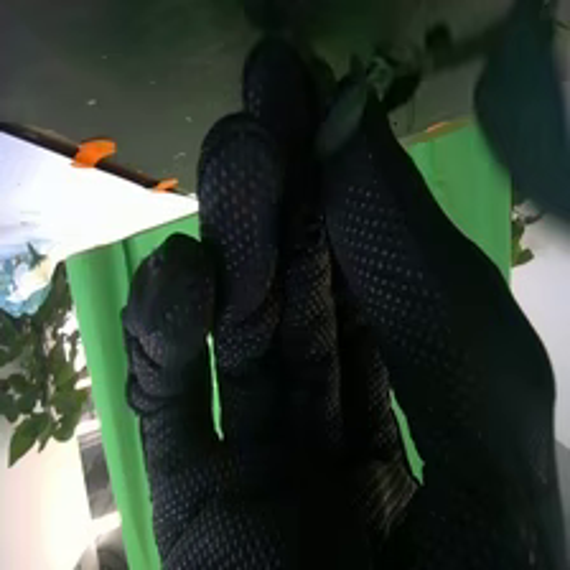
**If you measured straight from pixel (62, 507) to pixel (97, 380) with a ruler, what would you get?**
Roughly 91.8 inches in a straight line.

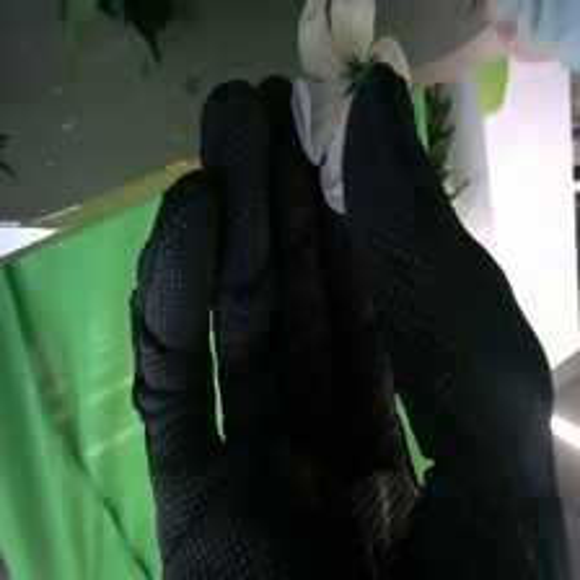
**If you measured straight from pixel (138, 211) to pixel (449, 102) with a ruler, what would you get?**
Roughly 95.3 inches in a straight line.

